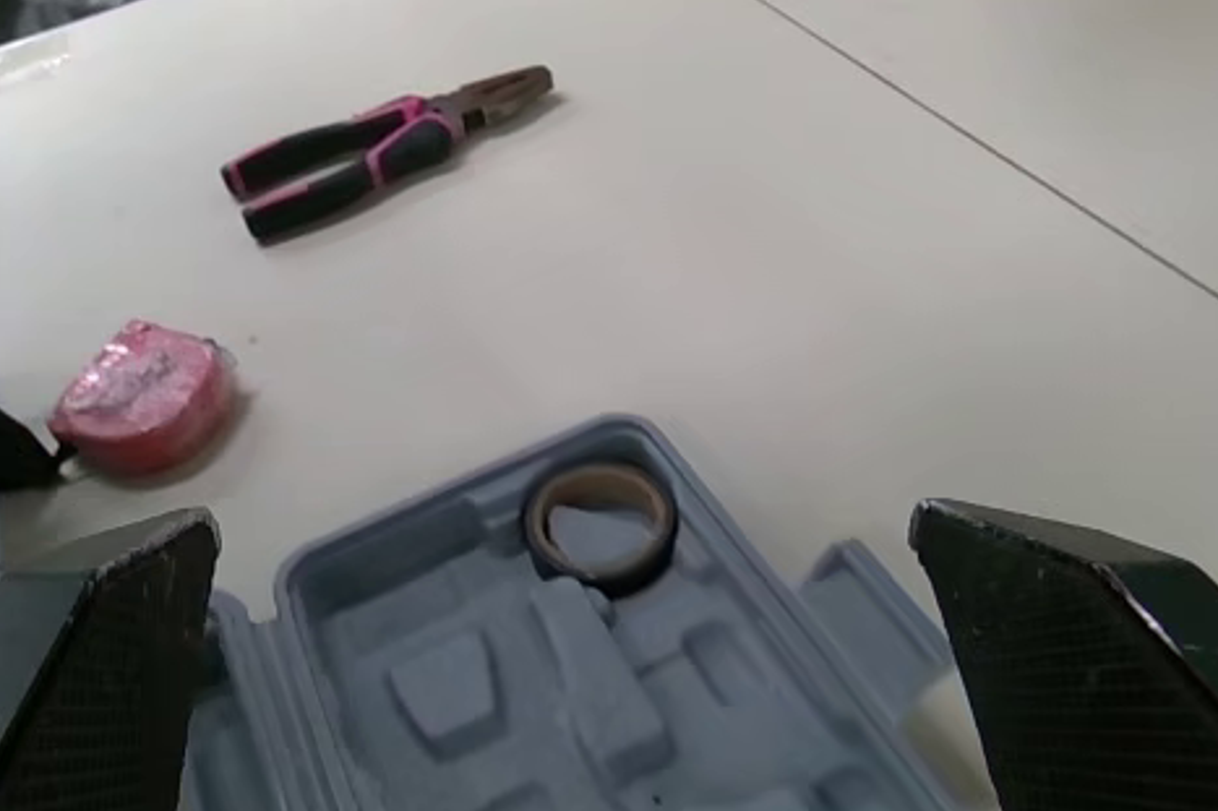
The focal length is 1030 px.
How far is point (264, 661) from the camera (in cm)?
27.5
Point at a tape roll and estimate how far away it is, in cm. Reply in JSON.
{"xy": [606, 483], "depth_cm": 30.1}
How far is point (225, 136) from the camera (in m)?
0.50
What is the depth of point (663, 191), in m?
0.41
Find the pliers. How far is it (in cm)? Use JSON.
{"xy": [408, 136], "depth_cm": 43.8}
